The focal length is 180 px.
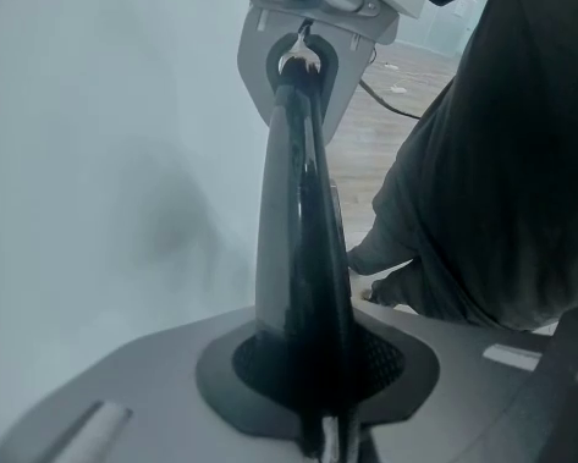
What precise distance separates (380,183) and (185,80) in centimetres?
118.6

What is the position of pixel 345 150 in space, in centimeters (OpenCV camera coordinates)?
(40.7, -59.2, 123.0)

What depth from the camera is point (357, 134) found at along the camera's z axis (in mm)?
1294

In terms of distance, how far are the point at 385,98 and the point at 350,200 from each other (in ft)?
4.821

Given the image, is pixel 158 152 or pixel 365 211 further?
pixel 365 211

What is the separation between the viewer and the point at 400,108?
1453 millimetres

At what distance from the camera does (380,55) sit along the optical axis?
6.734 feet

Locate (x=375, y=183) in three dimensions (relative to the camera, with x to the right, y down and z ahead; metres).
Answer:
(0.578, -0.314, 1.121)

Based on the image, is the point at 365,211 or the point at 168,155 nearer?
the point at 168,155

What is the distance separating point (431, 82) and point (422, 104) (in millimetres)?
1035

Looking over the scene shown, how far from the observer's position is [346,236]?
3.278 feet

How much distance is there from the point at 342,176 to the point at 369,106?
3.266 feet

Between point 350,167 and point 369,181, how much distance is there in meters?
0.165

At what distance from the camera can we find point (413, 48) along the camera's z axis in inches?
97.71

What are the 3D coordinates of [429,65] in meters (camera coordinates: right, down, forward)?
(2.628, -3.148, 2.069)

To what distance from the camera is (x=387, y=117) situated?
1388 mm

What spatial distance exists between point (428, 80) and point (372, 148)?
2276 millimetres

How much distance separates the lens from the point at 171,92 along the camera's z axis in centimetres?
25.3

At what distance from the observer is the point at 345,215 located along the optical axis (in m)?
1.045

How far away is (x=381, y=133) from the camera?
130.1cm
